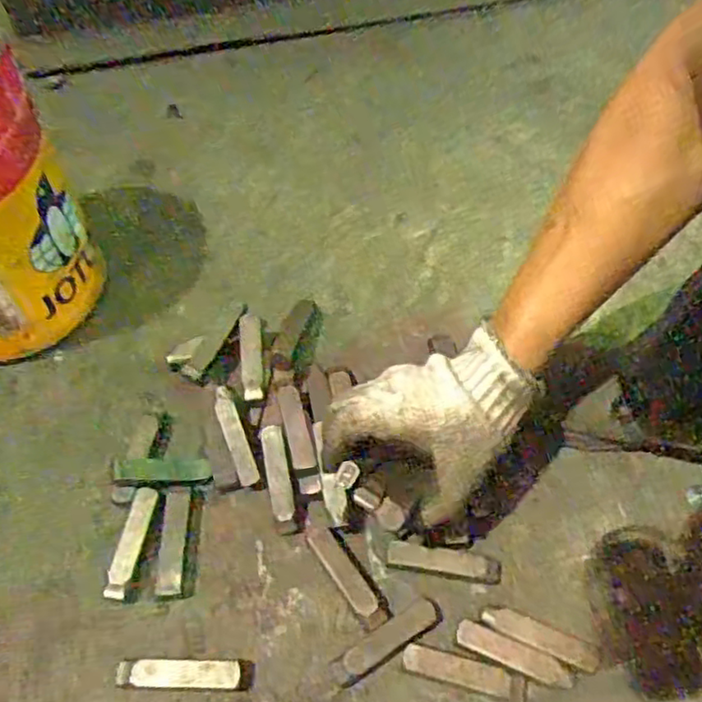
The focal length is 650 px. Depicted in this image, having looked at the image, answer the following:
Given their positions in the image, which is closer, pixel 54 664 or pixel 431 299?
pixel 54 664

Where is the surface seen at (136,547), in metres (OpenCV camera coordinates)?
(-0.163, 0.149, 0.493)

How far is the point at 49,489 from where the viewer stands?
533 millimetres

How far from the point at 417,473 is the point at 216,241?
355 millimetres

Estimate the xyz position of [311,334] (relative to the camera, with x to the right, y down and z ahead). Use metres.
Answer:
(-0.037, -0.016, 0.617)

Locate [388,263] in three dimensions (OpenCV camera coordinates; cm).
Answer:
(3.8, -9.0, 67.1)

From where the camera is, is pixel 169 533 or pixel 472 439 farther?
pixel 169 533

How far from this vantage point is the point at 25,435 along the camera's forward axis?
1.833 feet

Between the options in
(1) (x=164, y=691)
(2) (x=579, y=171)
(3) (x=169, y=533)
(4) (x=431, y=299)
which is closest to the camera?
(2) (x=579, y=171)

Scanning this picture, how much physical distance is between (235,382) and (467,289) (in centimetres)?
25.0

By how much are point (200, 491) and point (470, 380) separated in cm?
23.7

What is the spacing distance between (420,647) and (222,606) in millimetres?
150

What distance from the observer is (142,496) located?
512 millimetres

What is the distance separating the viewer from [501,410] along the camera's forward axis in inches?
17.03

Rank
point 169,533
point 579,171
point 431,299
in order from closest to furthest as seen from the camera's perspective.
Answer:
point 579,171
point 169,533
point 431,299

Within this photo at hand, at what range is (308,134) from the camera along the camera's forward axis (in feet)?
2.65

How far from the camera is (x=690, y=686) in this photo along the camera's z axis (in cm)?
46.3

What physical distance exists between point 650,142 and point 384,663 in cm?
38.2

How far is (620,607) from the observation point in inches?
19.57

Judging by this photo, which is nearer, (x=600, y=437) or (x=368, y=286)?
(x=600, y=437)

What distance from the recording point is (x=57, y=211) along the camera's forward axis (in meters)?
0.54

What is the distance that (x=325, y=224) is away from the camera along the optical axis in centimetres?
69.9

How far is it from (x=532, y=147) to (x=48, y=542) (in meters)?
0.66
